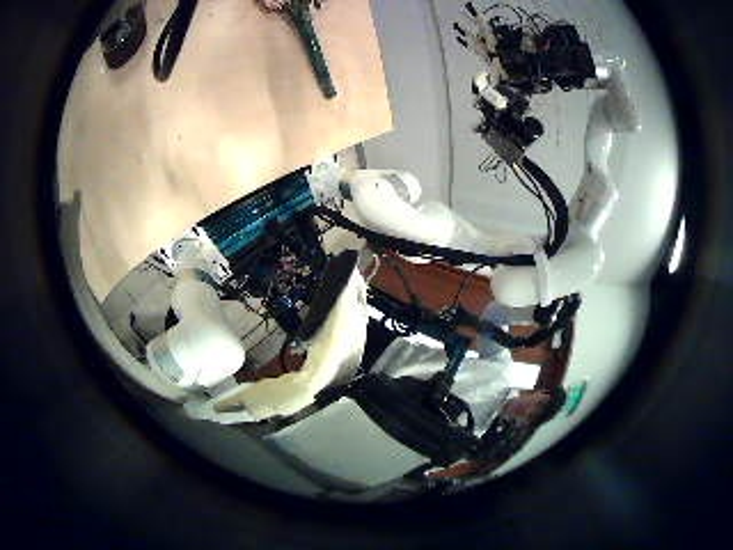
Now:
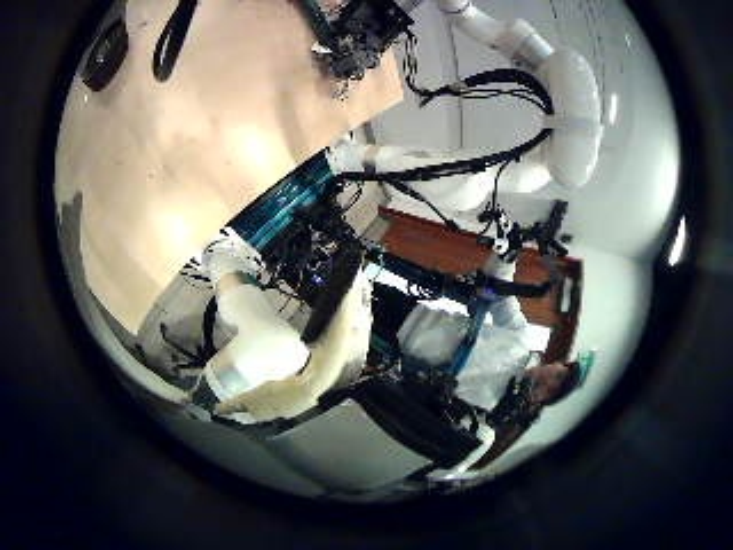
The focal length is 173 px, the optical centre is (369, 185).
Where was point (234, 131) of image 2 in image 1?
[221, 136]
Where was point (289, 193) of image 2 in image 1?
[265, 206]
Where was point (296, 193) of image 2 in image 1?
[272, 207]
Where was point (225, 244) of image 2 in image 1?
[194, 243]
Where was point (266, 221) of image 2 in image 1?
[238, 229]
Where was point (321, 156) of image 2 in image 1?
[302, 174]
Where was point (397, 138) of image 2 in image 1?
[388, 170]
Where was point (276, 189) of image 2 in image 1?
[252, 198]
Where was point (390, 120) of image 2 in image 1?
[383, 151]
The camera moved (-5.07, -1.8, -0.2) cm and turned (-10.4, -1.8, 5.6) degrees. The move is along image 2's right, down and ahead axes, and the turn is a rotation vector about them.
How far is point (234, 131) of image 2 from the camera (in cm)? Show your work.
Match in image 1: (221, 136)
Lens distortion: too large to triangulate
Depth by eye ≈ 27.5 cm
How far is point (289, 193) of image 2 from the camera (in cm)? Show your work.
Match in image 1: (265, 206)
Lens distortion: too large to triangulate
Depth by eye ≈ 44.8 cm
